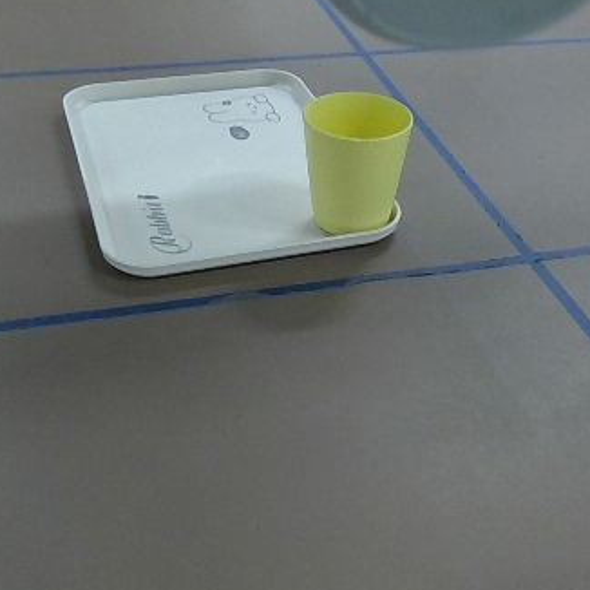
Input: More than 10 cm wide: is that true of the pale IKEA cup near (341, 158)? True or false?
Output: False
